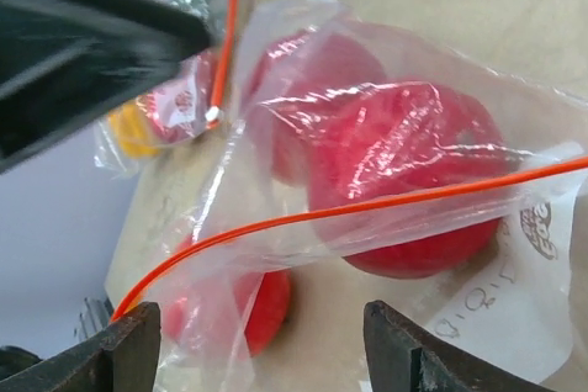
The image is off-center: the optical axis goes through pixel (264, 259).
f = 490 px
### Find the apple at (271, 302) in the camera frame (x forward, y left, z up) and report its coordinates in mm.
(271, -4, -24)

